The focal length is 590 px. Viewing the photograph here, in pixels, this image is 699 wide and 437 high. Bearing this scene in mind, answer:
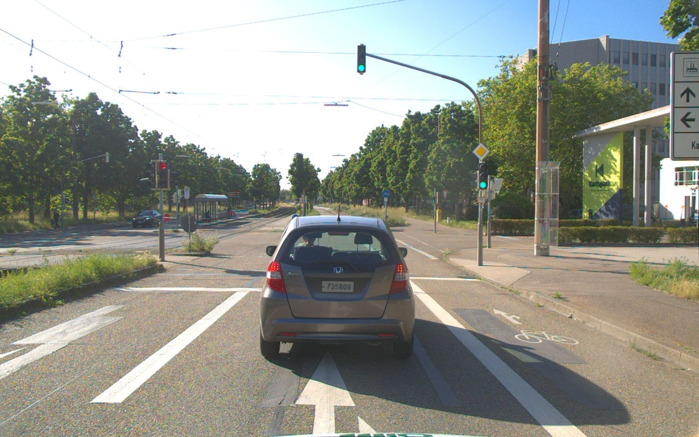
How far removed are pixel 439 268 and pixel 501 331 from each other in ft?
32.8

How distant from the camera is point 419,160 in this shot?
65988 millimetres

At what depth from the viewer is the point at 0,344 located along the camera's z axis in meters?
6.89

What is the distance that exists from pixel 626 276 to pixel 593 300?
16.6ft

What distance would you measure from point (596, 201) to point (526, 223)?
37.7 feet

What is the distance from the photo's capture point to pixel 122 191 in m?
79.2

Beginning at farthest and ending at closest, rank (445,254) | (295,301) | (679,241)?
(679,241) → (445,254) → (295,301)

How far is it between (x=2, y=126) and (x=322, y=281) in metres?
49.1

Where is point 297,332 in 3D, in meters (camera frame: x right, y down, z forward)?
(-0.58, 1.12, 5.88)

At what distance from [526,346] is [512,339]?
0.41 metres

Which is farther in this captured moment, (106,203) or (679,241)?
(106,203)

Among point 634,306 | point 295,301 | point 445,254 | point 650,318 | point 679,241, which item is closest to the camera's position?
point 295,301

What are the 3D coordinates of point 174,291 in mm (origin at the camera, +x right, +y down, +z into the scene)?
(-3582, 1454, 11688)

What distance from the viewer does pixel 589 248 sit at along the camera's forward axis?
2721cm

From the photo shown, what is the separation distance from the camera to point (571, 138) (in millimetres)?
52208

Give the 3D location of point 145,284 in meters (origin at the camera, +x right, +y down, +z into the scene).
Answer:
(-4.60, 1.46, 12.89)

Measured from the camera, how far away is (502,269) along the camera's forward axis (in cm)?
1741

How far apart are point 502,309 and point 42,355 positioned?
22.9 feet

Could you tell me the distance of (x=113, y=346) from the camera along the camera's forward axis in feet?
22.8

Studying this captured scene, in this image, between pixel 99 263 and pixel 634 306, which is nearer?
pixel 634 306

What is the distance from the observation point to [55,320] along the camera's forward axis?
333 inches

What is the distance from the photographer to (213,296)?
36.2 feet

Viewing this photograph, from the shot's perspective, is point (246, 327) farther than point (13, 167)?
No
